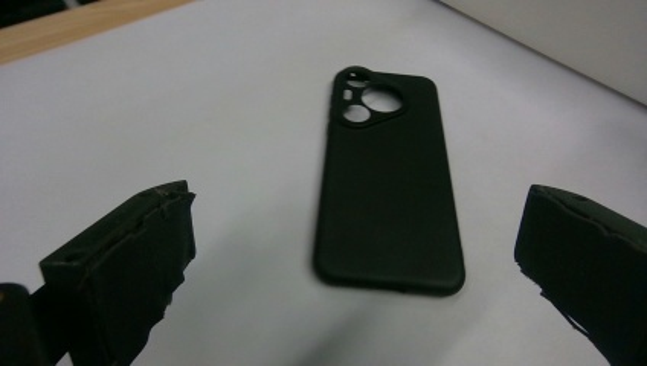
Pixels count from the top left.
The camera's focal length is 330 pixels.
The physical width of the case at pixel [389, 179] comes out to 75 mm.
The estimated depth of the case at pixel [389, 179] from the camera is 194 mm.
